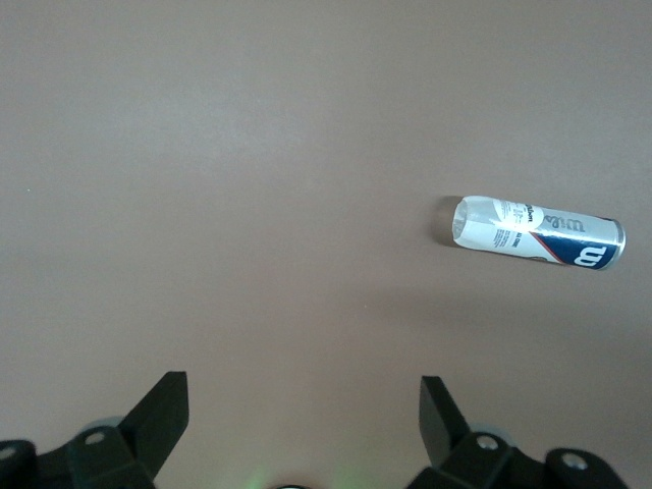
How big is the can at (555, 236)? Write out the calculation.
True size ≈ 22.8 cm
Edges: (453, 218), (624, 248)
Size in the image = sqrt((624 - 453)^2 + (248 - 218)^2) = 174 px
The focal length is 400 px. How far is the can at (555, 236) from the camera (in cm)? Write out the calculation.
Depth = focal length * true size / size in the image = 400 * 22.8 / 174 = 52.4 cm
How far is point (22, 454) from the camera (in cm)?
9.6
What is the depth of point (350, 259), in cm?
61.3
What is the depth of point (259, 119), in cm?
58.0
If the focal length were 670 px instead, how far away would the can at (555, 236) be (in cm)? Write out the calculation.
Depth = focal length * true size / size in the image = 670 * 22.8 / 174 = 87.8 cm
